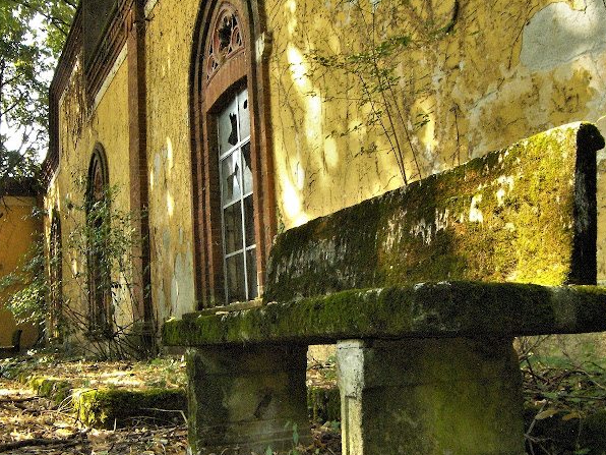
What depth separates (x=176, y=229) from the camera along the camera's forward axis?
7859 mm

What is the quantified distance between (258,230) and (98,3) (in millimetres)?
8638

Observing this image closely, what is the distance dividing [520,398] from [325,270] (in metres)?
1.16

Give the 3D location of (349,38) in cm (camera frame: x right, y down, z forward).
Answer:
(31, -128, 457)

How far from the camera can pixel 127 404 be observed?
3740 mm

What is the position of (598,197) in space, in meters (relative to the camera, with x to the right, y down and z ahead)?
(1.26, -0.13, 2.82)

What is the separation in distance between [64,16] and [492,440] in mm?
16180

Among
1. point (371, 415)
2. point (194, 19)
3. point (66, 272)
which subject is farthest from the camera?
point (66, 272)

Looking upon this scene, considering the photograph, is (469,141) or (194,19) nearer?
(469,141)

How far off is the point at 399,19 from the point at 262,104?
1.88 metres

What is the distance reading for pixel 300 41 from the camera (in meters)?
5.20

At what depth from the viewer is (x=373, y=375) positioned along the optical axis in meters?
1.80

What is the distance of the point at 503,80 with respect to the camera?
3319mm

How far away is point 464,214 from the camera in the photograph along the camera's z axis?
2240mm

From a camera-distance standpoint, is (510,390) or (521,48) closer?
(510,390)

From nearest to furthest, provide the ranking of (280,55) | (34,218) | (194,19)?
1. (280,55)
2. (194,19)
3. (34,218)

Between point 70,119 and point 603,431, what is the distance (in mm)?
14477

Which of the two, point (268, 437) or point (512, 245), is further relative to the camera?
point (268, 437)

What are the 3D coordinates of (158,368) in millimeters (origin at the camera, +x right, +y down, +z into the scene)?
(-1293, 1263, 5974)

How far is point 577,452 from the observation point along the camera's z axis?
215cm

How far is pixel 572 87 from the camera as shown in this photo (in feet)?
9.75

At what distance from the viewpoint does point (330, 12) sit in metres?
4.78

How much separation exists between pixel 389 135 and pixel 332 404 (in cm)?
175
